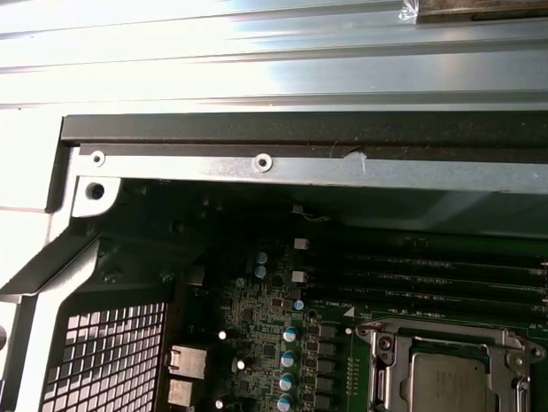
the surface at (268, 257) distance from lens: 219 millimeters
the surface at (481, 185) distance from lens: 76 millimeters
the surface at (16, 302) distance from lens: 114 millimeters
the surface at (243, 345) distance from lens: 216 millimeters
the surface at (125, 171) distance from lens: 97 millimeters
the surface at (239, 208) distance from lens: 201 millimeters
